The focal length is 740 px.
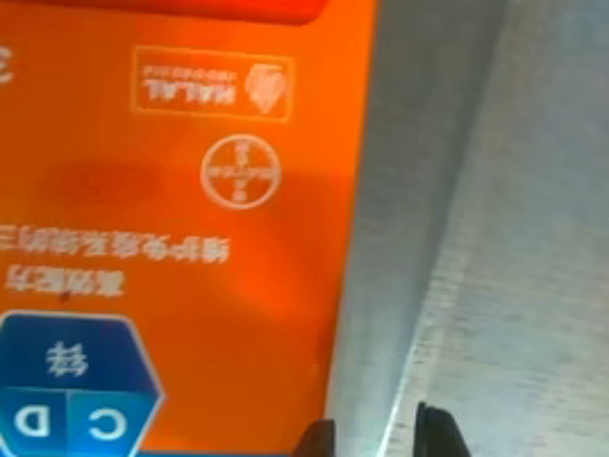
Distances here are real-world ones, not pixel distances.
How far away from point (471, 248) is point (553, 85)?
0.034 metres

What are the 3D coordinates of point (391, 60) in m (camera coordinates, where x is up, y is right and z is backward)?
(0.029, 0.016, -0.127)

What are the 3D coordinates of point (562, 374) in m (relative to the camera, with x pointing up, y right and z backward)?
(-0.030, 0.054, -0.154)

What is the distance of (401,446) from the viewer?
0.156m

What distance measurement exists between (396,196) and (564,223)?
0.035 meters

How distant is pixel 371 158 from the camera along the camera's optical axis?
0.436 feet

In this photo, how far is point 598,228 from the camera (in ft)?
0.469

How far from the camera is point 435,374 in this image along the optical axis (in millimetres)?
151

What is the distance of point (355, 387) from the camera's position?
15.0cm

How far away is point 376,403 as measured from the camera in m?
0.152

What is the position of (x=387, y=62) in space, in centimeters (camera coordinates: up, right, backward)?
(2.9, 1.5, -12.7)

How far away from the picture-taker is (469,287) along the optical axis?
5.69 inches

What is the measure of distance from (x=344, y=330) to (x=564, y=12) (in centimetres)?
7.2

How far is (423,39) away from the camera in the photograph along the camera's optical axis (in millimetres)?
126

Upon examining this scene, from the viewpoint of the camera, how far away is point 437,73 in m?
0.129

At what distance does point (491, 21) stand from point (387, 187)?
0.035m

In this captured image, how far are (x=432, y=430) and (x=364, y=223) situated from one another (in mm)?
57
